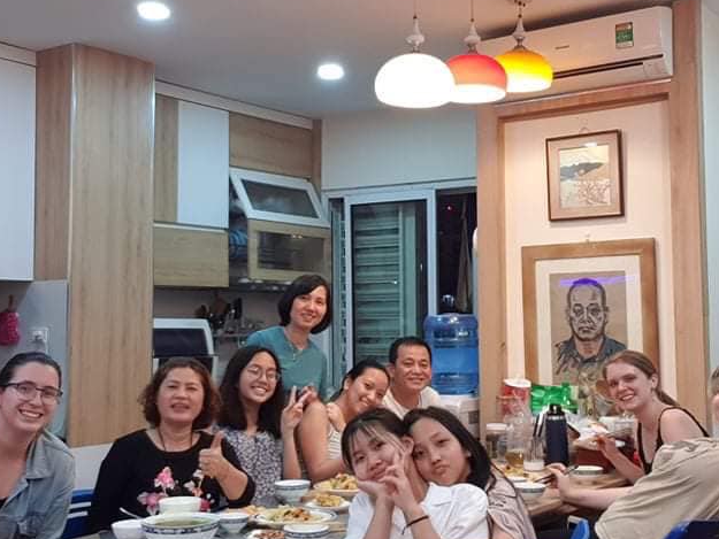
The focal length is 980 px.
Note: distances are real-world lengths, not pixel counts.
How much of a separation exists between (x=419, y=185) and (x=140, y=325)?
2.10 meters

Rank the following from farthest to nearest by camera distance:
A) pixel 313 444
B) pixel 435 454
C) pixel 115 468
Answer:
pixel 313 444 → pixel 115 468 → pixel 435 454

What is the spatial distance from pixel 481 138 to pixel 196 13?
4.94 ft

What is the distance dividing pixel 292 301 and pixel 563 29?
1781 mm

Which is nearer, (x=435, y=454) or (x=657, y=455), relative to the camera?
(x=435, y=454)

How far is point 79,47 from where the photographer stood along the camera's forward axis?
463 centimetres

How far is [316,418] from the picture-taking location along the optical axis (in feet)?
11.2

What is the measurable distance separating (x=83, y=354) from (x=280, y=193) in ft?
6.29

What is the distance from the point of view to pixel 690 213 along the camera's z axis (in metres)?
4.22

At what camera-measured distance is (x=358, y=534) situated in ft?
7.50

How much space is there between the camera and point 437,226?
6112 mm

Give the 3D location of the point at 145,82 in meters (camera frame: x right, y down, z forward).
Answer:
(-1.10, -0.96, 4.98)

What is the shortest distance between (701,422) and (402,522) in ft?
7.63

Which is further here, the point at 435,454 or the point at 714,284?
the point at 714,284

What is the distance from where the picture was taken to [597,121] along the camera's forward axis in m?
4.53

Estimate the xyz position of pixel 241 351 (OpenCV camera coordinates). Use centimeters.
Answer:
(-40, 28, 332)

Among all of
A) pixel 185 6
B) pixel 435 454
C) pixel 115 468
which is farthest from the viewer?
pixel 185 6

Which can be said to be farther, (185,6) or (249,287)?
(249,287)

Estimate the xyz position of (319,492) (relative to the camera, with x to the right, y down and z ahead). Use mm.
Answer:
(-128, 707, 3098)

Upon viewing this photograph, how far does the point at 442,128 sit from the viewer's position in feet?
19.9

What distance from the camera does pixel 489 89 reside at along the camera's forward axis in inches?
142

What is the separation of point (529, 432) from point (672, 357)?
2.37 ft

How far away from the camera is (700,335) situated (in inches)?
164
